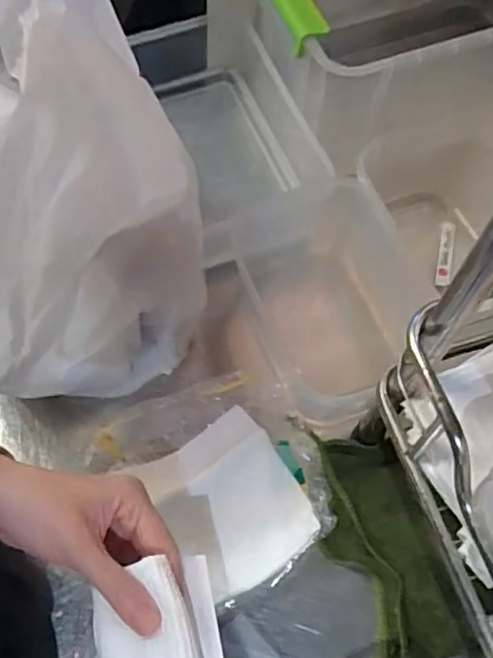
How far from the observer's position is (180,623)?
316 millimetres

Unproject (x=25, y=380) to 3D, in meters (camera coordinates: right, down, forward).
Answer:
(-0.179, 0.044, 0.505)

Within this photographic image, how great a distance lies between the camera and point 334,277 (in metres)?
0.687

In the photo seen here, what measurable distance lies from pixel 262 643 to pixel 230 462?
0.498ft

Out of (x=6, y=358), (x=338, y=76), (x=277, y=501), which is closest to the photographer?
(x=6, y=358)

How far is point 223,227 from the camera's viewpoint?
62.5 cm

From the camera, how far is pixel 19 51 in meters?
0.400

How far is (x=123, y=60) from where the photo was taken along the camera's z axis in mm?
477

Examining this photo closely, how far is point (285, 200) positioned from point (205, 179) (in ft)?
0.452

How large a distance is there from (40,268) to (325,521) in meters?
0.300

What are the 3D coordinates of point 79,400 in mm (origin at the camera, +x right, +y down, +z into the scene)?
(-158, 71, 594)

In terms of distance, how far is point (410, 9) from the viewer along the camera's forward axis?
0.859 metres

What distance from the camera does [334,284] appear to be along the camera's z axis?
68.0 cm

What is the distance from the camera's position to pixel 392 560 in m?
0.525

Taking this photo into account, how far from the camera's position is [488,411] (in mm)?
453

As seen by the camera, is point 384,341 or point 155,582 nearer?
point 155,582

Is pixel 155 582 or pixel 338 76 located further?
pixel 338 76

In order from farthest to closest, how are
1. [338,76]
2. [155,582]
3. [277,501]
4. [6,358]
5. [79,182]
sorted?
1. [338,76]
2. [277,501]
3. [6,358]
4. [79,182]
5. [155,582]

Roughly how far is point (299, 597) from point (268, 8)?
20.82 inches

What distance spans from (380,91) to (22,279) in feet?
1.255

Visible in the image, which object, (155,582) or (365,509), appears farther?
(365,509)

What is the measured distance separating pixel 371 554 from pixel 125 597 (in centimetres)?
27.2

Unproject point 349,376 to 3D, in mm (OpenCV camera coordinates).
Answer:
(103, 53, 647)
